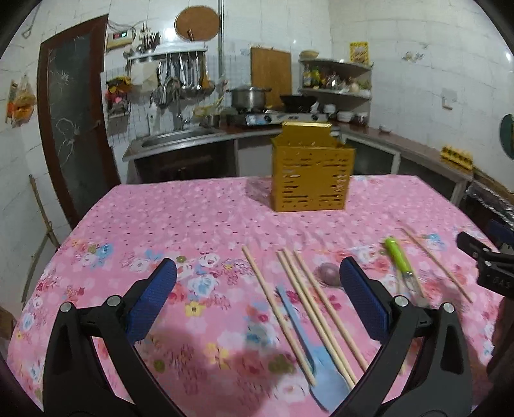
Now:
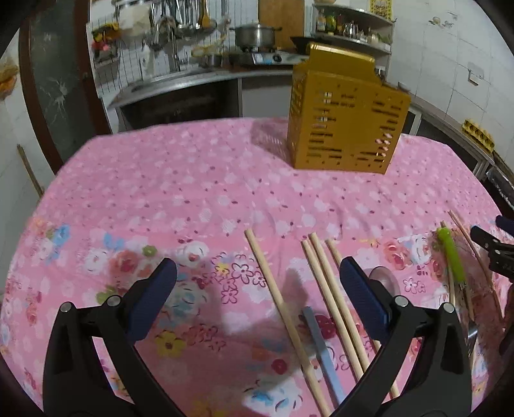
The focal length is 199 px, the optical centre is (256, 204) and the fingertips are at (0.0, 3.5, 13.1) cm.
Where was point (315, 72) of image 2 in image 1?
[282, 146]
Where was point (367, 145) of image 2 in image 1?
[325, 190]
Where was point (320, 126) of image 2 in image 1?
[289, 181]
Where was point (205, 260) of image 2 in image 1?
[218, 263]
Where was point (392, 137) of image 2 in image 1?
[343, 181]
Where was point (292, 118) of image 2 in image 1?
[273, 176]
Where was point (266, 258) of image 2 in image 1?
[255, 261]
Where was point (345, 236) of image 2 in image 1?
[306, 249]
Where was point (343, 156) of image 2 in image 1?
[309, 200]
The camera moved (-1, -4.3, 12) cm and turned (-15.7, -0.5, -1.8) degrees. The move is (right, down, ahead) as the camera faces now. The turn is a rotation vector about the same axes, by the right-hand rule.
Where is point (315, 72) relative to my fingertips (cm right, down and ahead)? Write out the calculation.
Same point in image 1: (282, 146)
Lens distortion: too large to triangulate
Depth by eye ~ 16.7 cm
Right of the camera ~ 6.1 cm
Down from the camera ~ -13.7 cm
Offset = (right, down, depth) - fingertips = (6.1, -13.7, 16.7) - (0.0, 3.5, 13.1) = (6.1, -17.2, 3.6) cm
If I closed now, would that point be between the fingertips? no
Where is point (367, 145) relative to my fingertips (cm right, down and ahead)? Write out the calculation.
Same point in image 1: (325, 190)
Lens distortion: too large to triangulate
Depth by eye ~ 22.8 cm
Right of the camera ~ 14.8 cm
Down from the camera ~ -7.9 cm
Offset = (right, down, depth) - fingertips = (14.8, -7.9, 22.8) - (0.0, 3.5, 13.1) = (14.8, -11.4, 9.7) cm
If I closed now, would that point be between the fingertips? no
